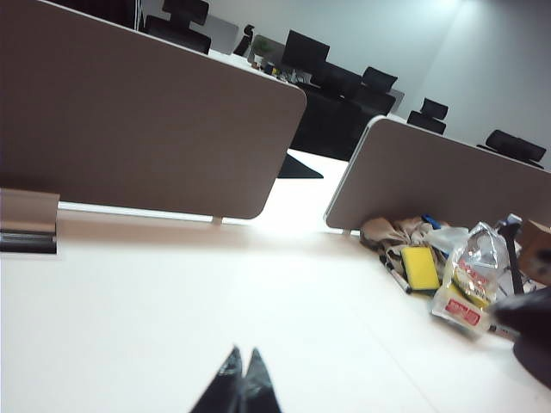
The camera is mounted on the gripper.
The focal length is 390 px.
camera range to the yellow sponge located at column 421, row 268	95.3 centimetres
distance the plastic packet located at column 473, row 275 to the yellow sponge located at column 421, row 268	11.4 centimetres
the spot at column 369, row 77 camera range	328.8 centimetres
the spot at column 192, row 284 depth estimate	66.6 centimetres
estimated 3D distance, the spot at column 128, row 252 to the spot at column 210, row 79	33.5 centimetres
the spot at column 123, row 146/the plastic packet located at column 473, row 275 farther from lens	the plastic packet located at column 473, row 275
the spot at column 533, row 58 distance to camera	424.2 centimetres
